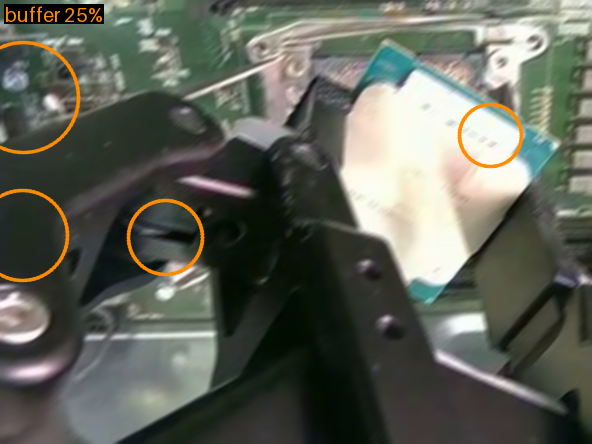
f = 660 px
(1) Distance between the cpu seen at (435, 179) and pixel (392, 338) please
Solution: about 6.9 cm
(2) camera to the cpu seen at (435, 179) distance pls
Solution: about 14.4 cm
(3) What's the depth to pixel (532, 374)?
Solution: about 11.4 cm
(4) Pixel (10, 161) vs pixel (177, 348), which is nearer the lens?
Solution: pixel (10, 161)
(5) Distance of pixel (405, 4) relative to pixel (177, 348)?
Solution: about 16.8 cm
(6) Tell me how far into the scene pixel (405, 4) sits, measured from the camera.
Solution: about 21.4 cm
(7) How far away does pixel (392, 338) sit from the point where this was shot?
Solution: about 8.3 cm
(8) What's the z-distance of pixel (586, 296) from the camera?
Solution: about 11.8 cm
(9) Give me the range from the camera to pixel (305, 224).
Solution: about 9.6 cm
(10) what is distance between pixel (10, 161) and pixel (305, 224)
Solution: about 3.9 cm
